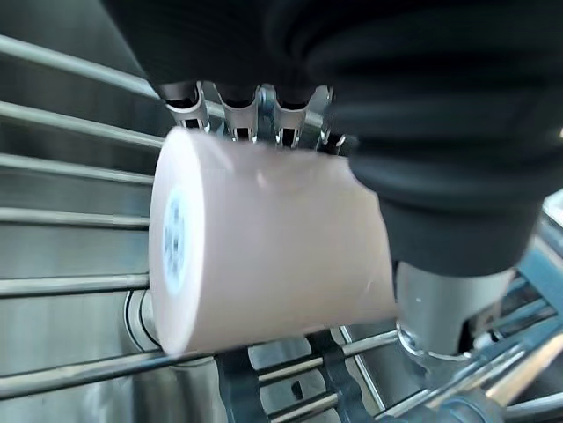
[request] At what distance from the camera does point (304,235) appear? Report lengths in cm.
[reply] 8.4 cm.
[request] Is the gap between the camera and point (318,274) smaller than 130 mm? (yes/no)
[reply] Yes.
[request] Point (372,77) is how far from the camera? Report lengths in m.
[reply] 0.048 m.
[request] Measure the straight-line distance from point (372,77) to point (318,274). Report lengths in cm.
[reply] 5.5 cm.
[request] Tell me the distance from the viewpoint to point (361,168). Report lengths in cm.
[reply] 5.9 cm.
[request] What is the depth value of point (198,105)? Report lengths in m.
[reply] 0.130 m.
